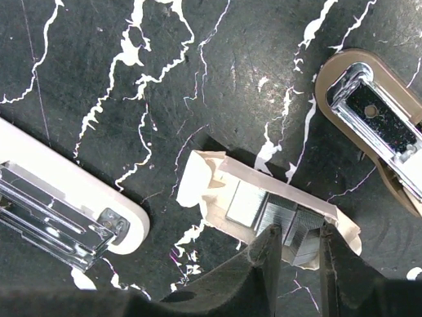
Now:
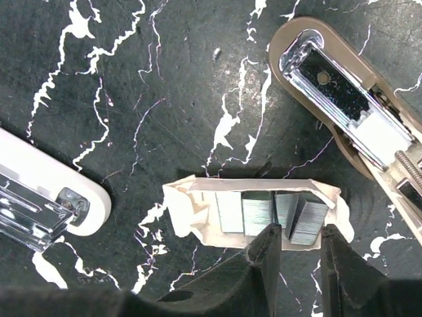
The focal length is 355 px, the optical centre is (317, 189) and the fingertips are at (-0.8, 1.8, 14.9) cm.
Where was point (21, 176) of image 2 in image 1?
[67, 196]
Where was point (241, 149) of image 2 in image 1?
[281, 176]
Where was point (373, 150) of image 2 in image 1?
[419, 186]
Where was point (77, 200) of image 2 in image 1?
[118, 220]
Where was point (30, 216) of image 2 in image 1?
[74, 238]
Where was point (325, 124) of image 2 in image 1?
[368, 155]
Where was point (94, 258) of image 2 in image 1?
[129, 275]
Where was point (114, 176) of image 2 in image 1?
[154, 197]
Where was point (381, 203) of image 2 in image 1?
[421, 235]
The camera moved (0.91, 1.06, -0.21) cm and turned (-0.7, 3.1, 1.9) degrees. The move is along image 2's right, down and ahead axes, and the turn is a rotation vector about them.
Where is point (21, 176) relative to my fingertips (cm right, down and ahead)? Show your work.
Match in image 1: (67, 196)
Lens distortion: small
With the camera's turn undone = (67, 196) rotated by (0.7, -3.1, -1.9) degrees = (38, 201)
Parallax in y = 201 - 176 = 25 px
Pixels from centre = 201 - 189 = 12 px
Depth = (focal length × move down - pixels from centre × move ahead) / parallax = (355 × 1.06 - 12 × (-0.21)) / 25 = (376.3 - (-2.52)) / 25 = 378.82 / 25 = 15.2 cm
Right of the camera ≈ -12.9 cm
Down from the camera ≈ -0.5 cm
Offset = (right, down, depth) - fingertips = (-12.9, -0.5, 15.2) - (-0.8, 1.8, 14.9) = (-12.1, -2.3, 0.3) cm
Would the fingertips close on that exact spot? no
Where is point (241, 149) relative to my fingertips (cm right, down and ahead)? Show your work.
Match in image 1: (281, 176)
Lens distortion: small
With the camera's turn undone = (281, 176) rotated by (0.7, -3.1, -1.9) degrees = (261, 173)
Parallax in y = 173 - 149 = 24 px
Pixels from centre = 173 - 189 = -16 px
Depth = (focal length × move down - pixels from centre × move ahead) / parallax = (355 × 1.06 - (-16) × (-0.21)) / 24 = (376.3 - 3.36) / 24 = 372.94 / 24 = 15.5 cm
Right of the camera = (x - centre x) × depth / focal length = (241 - 317) × 15.5 / 355 = -3.3 cm
Down from the camera = (y - centre y) × depth / focal length = (149 - 189) × 15.5 / 355 = -1.7 cm
Offset = (right, down, depth) - fingertips = (-3.3, -1.7, 15.5) - (-0.8, 1.8, 14.9) = (-2.5, -3.5, 0.6) cm
Would the fingertips close on that exact spot? no
